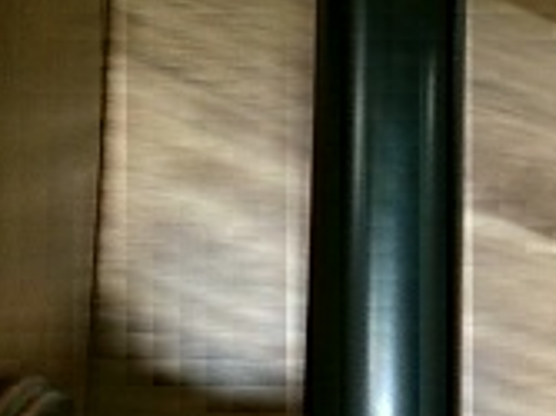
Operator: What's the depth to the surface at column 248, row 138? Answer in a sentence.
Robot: Looking through the camera, the surface at column 248, row 138 is about 206 mm away.
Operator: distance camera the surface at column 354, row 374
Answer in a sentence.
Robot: The surface at column 354, row 374 is at a depth of 132 mm.
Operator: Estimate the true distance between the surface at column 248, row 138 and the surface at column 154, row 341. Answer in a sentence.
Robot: A straight line from the surface at column 248, row 138 to the surface at column 154, row 341 would be 43 mm long.
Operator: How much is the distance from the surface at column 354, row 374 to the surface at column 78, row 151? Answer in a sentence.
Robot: The estimated distance from the surface at column 78, row 151 to the surface at column 354, row 374 is 83 mm.
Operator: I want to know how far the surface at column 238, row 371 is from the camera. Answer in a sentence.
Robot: The camera is separated from the surface at column 238, row 371 by 204 mm.
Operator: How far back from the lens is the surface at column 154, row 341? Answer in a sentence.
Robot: The range from the camera to the surface at column 154, row 341 is 204 mm.
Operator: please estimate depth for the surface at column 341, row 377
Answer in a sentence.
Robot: The surface at column 341, row 377 sits 132 mm from the camera.
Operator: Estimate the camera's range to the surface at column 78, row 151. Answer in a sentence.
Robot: The camera is separated from the surface at column 78, row 151 by 194 mm.
